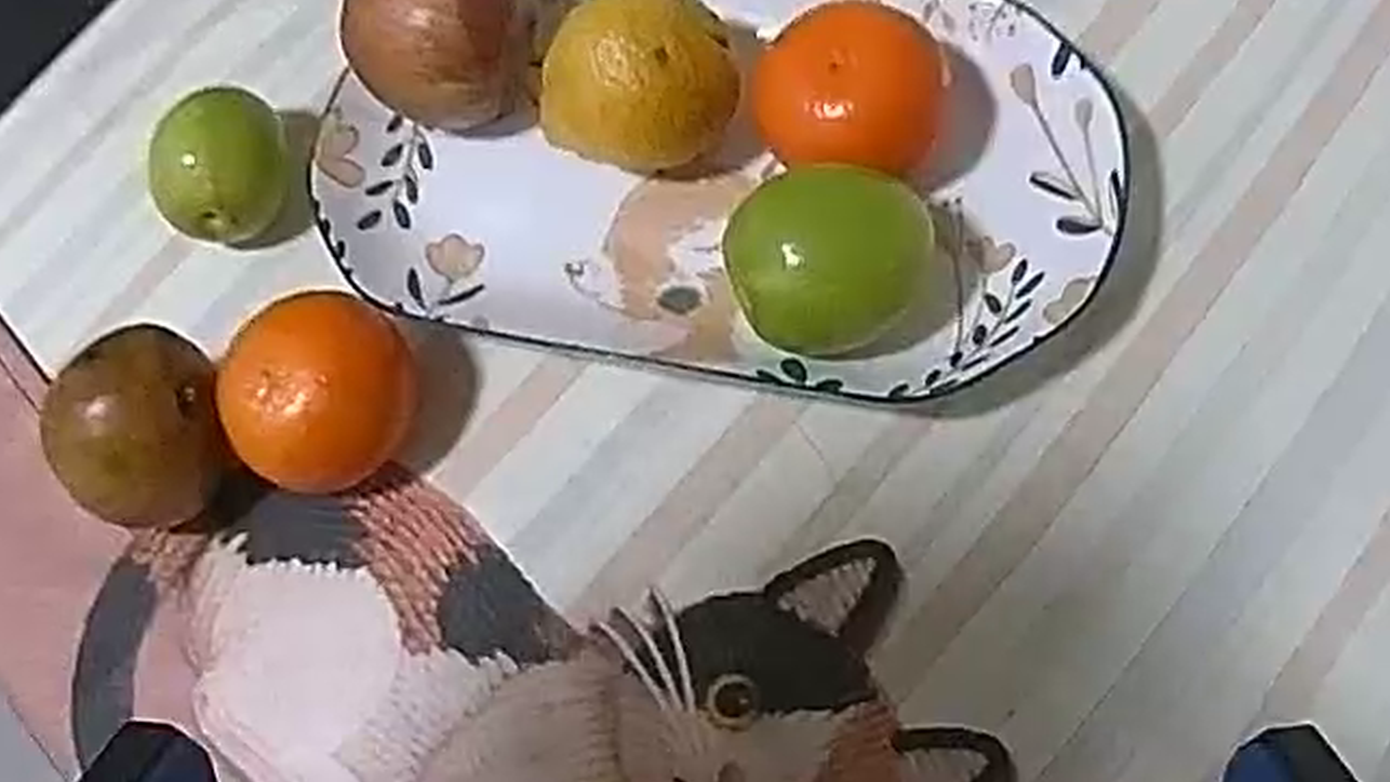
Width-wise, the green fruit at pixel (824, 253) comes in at 58 mm.
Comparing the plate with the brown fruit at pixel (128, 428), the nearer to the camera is the brown fruit.
